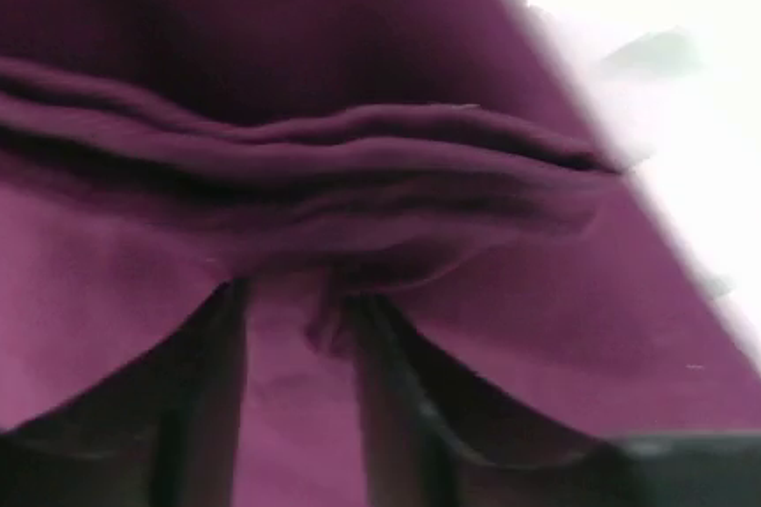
Do I correct left or right to get aligned with the cloth seen at (90, 48)?
Answer:
From what I can see, left.
Please estimate how far the cloth seen at (90, 48) lies ahead of the gripper tips along its pointing axis. Answer in cm.
Answer:
1.4 cm ahead.
